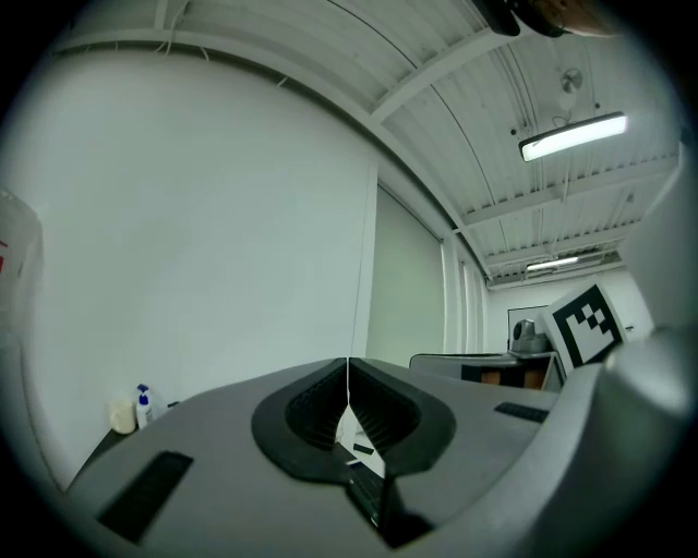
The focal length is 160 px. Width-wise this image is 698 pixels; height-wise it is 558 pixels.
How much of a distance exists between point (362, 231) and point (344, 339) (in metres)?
0.57

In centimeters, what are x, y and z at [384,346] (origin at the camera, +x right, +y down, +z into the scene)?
(24.1, 45.6, 104.5)

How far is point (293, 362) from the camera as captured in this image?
545mm

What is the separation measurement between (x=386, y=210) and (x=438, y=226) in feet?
3.23

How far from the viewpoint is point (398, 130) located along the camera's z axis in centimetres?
109.7

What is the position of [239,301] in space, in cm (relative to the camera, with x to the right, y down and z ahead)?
(-35.2, 7.4, 47.2)

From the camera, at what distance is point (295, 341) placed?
0.56 meters

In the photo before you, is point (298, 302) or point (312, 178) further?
point (312, 178)

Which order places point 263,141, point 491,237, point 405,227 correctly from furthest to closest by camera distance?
point 491,237, point 405,227, point 263,141

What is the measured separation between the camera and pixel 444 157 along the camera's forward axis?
4.113 ft

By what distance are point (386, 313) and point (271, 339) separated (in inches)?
31.29

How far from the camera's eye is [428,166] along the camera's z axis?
1.40 m

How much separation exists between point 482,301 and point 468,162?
109.83 inches

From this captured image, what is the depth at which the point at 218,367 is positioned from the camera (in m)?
0.39

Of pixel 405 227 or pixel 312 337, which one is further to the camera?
pixel 405 227

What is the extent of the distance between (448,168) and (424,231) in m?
0.75

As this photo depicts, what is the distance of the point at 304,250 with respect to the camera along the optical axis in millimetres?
651

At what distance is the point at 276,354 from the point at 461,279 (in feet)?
9.37

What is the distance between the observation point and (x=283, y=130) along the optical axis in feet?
2.15

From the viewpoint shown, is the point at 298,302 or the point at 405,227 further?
the point at 405,227

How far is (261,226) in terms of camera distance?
552mm

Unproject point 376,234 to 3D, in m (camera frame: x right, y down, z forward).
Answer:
(0.210, -0.325, 1.191)

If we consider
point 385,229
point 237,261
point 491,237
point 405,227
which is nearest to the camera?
point 237,261
